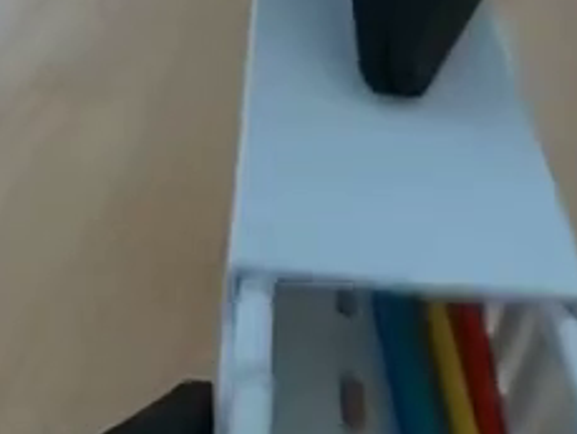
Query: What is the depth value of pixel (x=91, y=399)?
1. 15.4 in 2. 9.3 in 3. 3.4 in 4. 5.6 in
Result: 4
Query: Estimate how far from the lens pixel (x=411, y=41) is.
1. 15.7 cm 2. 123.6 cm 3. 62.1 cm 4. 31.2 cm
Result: 1
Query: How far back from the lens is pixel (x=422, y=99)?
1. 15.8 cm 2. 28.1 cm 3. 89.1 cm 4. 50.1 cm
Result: 1
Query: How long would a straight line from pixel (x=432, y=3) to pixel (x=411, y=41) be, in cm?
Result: 0.9 cm.
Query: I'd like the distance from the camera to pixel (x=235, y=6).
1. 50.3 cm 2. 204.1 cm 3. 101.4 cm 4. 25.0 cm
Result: 4
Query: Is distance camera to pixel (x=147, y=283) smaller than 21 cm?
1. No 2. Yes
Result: 2
